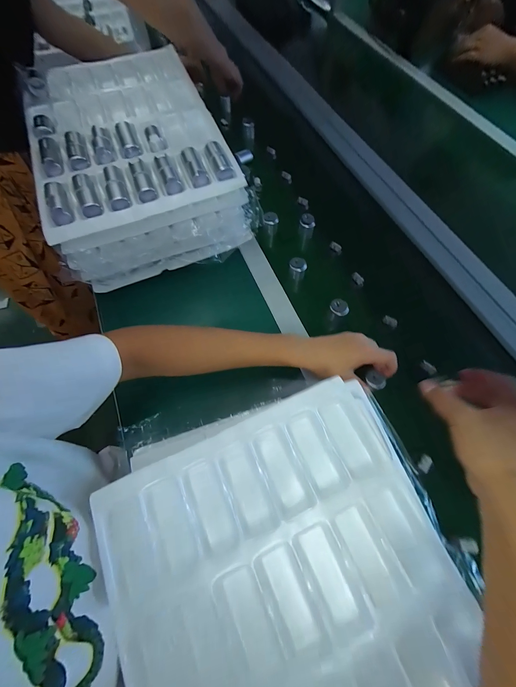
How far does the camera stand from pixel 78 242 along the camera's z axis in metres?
0.443

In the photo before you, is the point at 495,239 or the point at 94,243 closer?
the point at 94,243

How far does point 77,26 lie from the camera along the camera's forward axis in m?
0.792

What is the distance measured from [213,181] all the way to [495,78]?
928mm

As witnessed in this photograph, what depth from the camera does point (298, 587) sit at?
0.931 feet

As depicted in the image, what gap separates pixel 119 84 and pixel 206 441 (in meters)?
0.758

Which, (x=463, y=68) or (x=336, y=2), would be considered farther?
(x=336, y=2)

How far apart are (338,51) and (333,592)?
166.4 centimetres

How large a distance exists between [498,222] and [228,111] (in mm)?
1103

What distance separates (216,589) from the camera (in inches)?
10.84

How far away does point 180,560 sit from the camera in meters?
0.285

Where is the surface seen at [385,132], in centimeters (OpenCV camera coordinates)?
(56.2, -92.9, 124.2)

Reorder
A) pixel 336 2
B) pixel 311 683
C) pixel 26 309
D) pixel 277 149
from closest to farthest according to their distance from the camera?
pixel 311 683 → pixel 26 309 → pixel 277 149 → pixel 336 2

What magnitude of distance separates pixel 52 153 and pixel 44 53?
0.610 meters

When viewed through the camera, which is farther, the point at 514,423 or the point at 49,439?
the point at 49,439

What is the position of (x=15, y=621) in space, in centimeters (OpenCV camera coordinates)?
(-17.1, 19.6, 19.9)

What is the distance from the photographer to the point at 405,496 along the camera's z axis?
1.022ft

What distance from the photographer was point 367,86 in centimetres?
117.6

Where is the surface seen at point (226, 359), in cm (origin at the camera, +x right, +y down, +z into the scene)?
(-4.4, 2.3, 39.9)

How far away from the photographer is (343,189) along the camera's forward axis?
0.762 metres

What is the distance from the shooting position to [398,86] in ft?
3.538

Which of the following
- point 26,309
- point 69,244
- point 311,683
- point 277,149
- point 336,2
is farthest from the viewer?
point 336,2

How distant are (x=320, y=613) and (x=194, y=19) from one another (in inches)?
39.11
